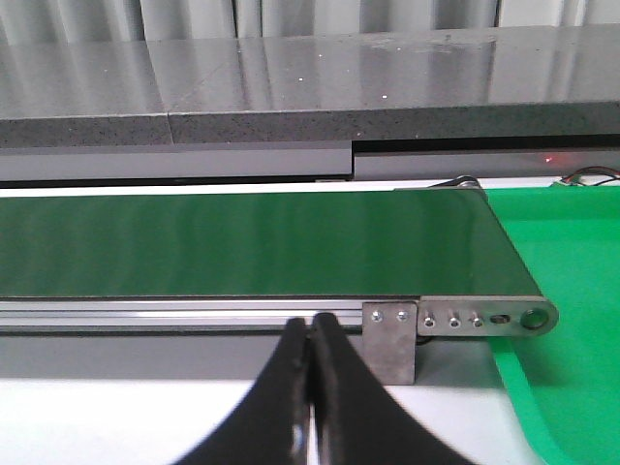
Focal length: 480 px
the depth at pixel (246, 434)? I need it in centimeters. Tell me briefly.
The depth at pixel (246, 434) is 6.8 centimeters.
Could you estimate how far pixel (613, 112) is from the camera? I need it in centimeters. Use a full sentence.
The estimated depth of pixel (613, 112) from the camera is 53.7 centimeters.
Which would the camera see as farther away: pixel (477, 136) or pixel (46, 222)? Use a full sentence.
Between pixel (477, 136) and pixel (46, 222), the one lying at greater depth is pixel (477, 136).
